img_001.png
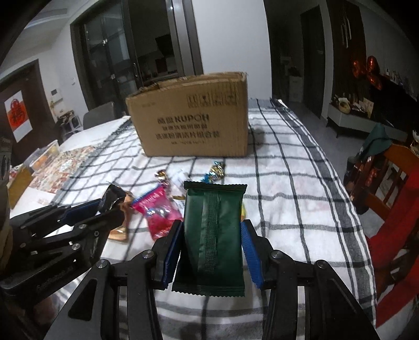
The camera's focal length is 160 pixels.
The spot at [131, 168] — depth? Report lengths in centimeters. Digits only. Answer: 34
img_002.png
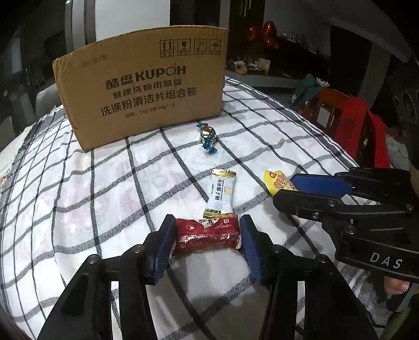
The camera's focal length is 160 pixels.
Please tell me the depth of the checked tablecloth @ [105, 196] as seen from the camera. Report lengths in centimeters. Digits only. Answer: 15
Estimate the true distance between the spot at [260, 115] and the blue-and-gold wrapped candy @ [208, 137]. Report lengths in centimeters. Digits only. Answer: 15
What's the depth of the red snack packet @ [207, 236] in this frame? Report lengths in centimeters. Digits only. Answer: 11
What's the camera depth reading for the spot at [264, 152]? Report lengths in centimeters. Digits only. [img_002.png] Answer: 20
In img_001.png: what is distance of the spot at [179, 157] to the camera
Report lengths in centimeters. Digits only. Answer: 34
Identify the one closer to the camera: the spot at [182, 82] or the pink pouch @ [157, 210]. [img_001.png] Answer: pink pouch @ [157, 210]
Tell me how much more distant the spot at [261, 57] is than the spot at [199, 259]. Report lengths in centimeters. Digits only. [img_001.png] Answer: 91
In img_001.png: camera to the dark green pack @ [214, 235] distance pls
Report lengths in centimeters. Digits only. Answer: 11
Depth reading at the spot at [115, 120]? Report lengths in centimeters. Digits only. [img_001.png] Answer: 76
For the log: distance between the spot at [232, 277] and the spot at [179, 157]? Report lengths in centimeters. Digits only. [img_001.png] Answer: 29
